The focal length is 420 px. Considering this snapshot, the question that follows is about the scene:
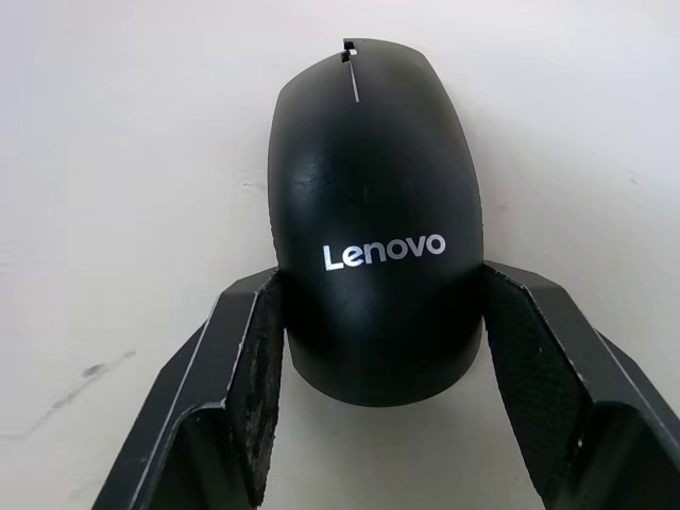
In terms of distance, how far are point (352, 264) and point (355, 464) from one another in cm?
4.1

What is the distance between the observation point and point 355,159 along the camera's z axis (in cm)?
9.3

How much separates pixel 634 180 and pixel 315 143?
0.331 ft

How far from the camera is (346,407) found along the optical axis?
9.6 cm

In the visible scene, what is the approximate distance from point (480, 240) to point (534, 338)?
0.035 m

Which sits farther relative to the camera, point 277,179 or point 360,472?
point 277,179

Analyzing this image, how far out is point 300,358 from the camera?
0.094 metres

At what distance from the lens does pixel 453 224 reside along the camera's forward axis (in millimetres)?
91

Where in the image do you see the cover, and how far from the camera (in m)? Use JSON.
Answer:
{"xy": [372, 211], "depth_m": 0.088}

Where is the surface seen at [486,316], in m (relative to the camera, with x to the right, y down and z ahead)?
(0.032, 0.014, 0.093)

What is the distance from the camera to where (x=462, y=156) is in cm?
10.3

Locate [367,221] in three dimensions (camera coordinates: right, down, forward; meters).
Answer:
(0.005, -0.006, 0.088)

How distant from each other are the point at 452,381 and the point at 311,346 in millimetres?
31

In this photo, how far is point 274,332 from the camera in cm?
8.5

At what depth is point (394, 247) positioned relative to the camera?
86 mm

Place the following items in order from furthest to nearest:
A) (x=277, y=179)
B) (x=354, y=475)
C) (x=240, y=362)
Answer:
1. (x=277, y=179)
2. (x=354, y=475)
3. (x=240, y=362)

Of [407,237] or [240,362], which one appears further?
[407,237]

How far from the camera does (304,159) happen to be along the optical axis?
0.323 feet
